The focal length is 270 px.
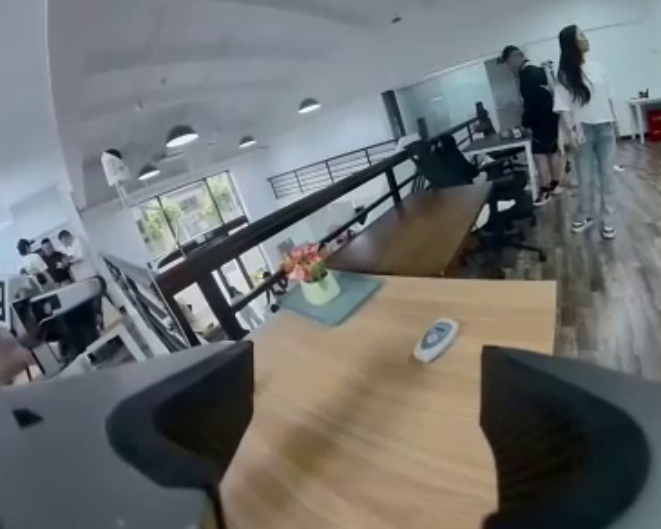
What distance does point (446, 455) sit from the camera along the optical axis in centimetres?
35.6

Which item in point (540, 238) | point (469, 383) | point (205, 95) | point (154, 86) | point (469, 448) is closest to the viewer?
point (469, 448)

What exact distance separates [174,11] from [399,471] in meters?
4.592

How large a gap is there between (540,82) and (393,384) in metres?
3.023

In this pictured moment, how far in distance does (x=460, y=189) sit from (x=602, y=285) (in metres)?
1.108

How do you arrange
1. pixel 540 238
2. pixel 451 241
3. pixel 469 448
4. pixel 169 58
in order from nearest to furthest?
pixel 469 448, pixel 451 241, pixel 540 238, pixel 169 58

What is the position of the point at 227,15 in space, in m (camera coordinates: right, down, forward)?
(-1.645, -3.503, 2.915)

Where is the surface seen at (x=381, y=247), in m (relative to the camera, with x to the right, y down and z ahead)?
(0.219, -0.072, 1.172)

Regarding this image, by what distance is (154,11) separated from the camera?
2.262 metres

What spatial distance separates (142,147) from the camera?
18.539 ft

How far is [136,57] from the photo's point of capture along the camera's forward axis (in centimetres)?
291.3

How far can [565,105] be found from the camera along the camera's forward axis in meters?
1.380

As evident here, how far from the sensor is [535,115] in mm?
2044

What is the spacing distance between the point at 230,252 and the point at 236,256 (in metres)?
0.025

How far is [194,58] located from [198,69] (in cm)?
42.1

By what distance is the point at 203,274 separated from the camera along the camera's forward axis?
933 millimetres

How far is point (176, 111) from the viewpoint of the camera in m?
5.134

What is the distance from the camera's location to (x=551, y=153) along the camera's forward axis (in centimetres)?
213.1

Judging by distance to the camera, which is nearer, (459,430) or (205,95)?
(459,430)

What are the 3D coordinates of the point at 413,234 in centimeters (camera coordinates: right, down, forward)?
(36.3, -12.6, 115.0)

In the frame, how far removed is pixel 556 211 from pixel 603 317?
1.603 m

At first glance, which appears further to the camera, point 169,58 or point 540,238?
point 169,58

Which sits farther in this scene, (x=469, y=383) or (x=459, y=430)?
(x=469, y=383)
